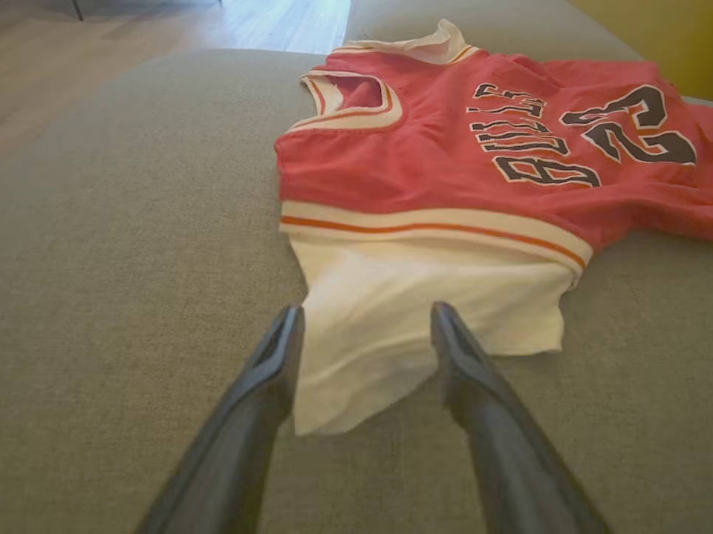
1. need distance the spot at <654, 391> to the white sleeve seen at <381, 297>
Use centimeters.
Around 13.0 cm
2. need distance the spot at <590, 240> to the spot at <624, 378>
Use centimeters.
Around 6.5 cm
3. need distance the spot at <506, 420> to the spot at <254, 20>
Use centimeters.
Around 192.7 cm
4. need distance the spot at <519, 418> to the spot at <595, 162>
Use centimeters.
Around 22.3 cm
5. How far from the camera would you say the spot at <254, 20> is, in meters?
Around 1.560 m
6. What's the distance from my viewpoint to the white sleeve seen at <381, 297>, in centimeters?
Around 14.4 cm
